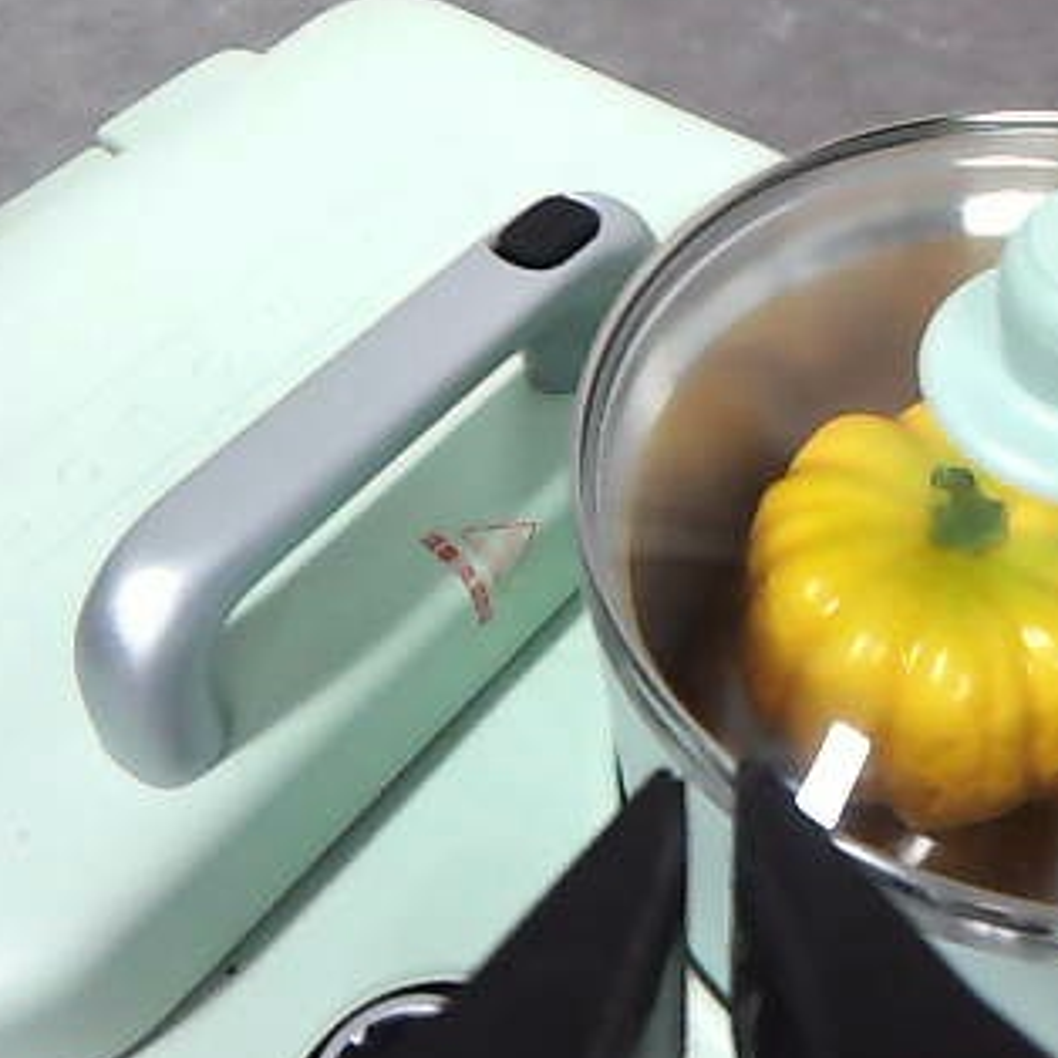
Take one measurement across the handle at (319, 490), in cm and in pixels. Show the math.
Actual span: about 13.5 cm
Opposite edges: (95, 726), (598, 199)
Span in pixels = sqrt((598 - 95)^2 + (726 - 199)^2) = 729 px
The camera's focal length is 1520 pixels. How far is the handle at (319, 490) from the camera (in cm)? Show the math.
Distance = focal length * actual span / span in pixels = 1520 * 13.5 / 729 = 28.1 cm
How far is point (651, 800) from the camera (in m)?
0.113
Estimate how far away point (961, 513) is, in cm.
27.1
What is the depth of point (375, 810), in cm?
29.8
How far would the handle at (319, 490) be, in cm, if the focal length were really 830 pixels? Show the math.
Distance = focal length * actual span / span in pixels = 830 * 13.5 / 729 = 15.4 cm
